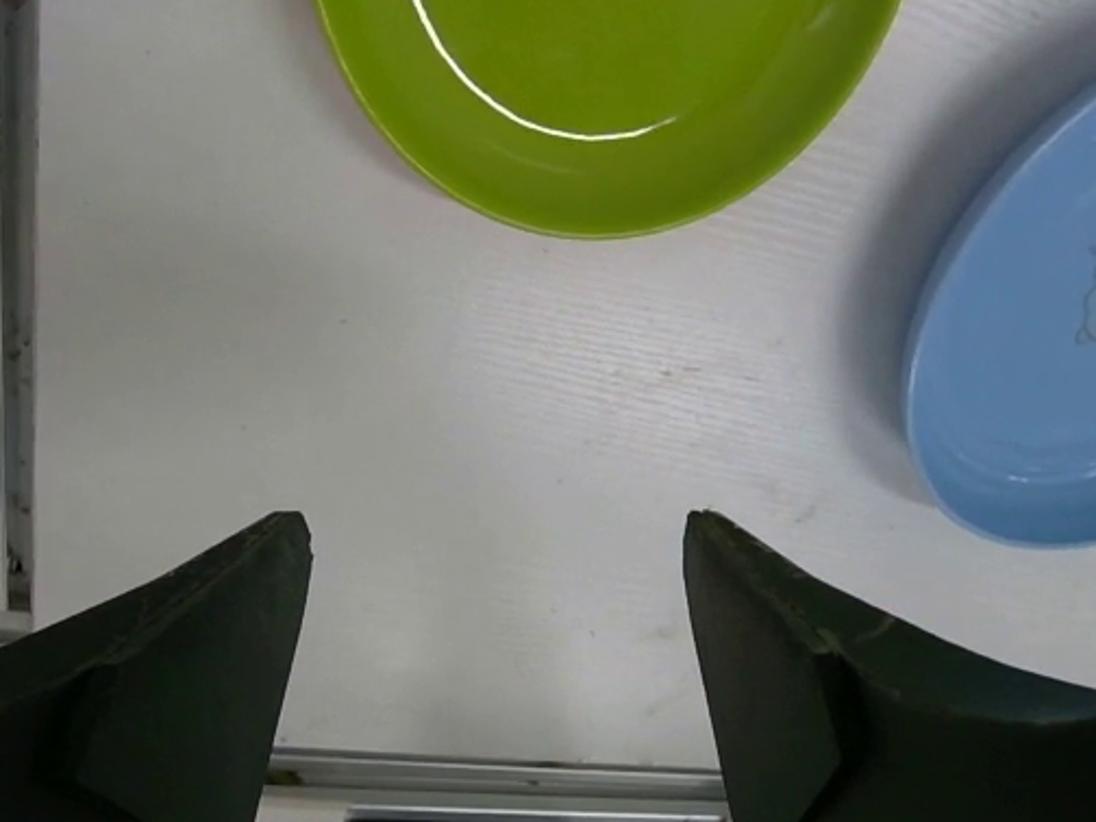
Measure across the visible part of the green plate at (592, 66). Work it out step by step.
Real size ≈ 13.7 cm
Edges: (344, 69), (864, 69)
Apparent size = 864 - 344 = 520 px
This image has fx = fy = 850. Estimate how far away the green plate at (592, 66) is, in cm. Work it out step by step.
Depth = focal length · real size / apparent size = 850 · 13.7 / 520 = 22.4 cm
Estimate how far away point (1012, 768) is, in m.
0.049
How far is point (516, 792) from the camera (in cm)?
41.8
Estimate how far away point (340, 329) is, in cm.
26.6
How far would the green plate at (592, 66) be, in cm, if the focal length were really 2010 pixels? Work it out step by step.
Depth = focal length · real size / apparent size = 2010 · 13.7 / 520 = 53.0 cm
